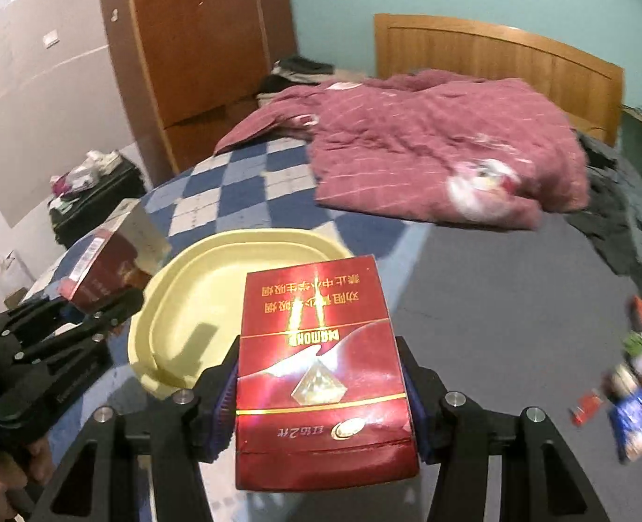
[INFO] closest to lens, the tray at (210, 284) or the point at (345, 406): the point at (345, 406)
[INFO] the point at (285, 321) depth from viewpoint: 10 cm
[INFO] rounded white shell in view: 0
